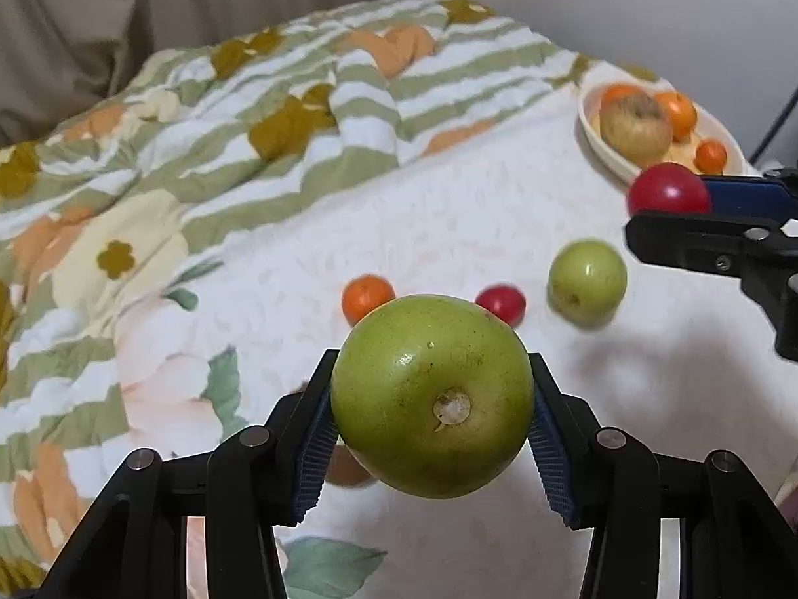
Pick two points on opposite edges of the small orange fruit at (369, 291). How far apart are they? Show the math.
Real size ≈ 3.4 cm
Edge pixels: (342, 309), (386, 281)
Size in pixels = sqrt((386 - 342)^2 + (309 - 281)^2) = 52 px
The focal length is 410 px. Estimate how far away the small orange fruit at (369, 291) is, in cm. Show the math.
Distance = focal length * real size / size in pixels = 410 * 3.4 / 52 = 26.8 cm
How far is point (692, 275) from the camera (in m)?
0.291
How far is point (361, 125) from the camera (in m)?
0.582
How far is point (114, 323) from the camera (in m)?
0.462
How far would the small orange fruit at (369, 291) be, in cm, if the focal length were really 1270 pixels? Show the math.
Distance = focal length * real size / size in pixels = 1270 * 3.4 / 52 = 83.0 cm
